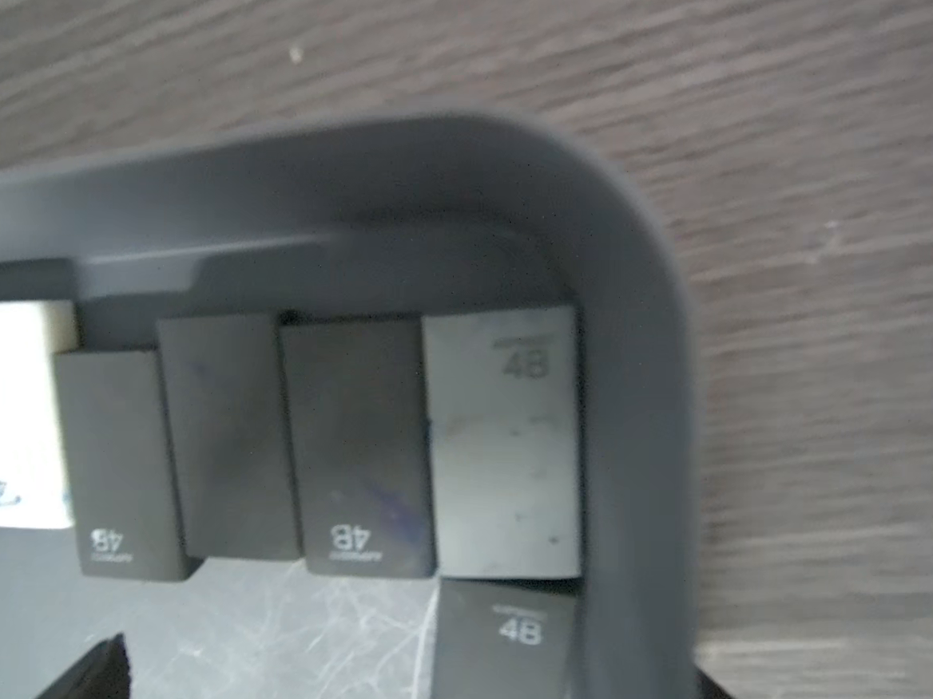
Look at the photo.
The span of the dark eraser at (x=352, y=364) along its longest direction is 4.5 cm.
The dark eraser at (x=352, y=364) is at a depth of 9.7 cm.
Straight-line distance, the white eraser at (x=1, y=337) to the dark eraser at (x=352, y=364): 7.5 cm.
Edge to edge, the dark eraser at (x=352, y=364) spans 2.6 cm.
